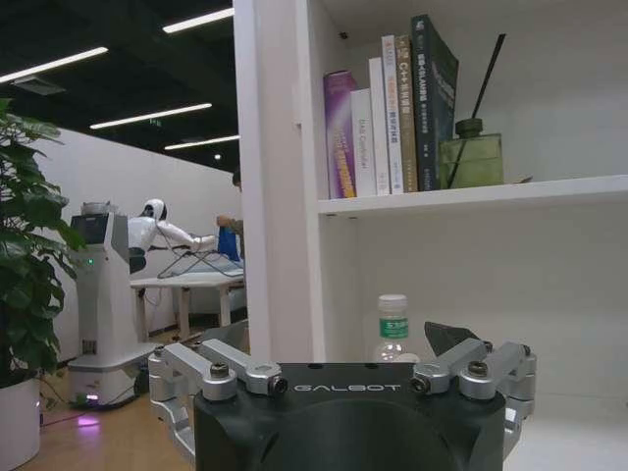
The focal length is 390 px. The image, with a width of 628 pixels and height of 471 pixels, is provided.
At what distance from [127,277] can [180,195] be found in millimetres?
2324

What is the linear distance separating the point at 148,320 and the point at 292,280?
11.967ft

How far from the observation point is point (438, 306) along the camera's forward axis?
0.724 m

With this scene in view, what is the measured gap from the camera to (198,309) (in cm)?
456.0

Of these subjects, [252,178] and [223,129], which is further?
[223,129]

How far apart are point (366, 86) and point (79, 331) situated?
98.28 inches

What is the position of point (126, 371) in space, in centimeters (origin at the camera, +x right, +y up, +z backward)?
(-119.5, -84.0, -249.5)

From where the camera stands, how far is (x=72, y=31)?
4.717 metres

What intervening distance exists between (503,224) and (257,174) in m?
0.497

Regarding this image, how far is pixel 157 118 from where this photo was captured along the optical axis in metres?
7.204

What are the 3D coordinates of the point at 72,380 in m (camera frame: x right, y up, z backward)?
(-1.492, -0.868, -2.415)

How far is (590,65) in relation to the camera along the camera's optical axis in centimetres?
63.6

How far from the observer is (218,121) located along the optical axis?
697.1cm

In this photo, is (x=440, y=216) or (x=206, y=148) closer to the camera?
(x=440, y=216)

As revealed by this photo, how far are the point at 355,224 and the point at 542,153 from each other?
1.131ft

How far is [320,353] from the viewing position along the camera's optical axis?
0.547m

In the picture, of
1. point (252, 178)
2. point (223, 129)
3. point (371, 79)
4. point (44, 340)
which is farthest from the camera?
point (223, 129)

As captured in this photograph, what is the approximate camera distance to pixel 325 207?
544 millimetres

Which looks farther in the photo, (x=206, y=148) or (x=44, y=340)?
(x=206, y=148)

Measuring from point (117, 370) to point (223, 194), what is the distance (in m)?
3.333

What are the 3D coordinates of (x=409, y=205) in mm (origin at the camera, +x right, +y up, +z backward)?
(128, 46, -509)

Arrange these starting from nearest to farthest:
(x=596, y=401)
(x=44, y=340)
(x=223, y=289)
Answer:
(x=596, y=401) < (x=44, y=340) < (x=223, y=289)

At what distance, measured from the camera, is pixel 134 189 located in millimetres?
4221
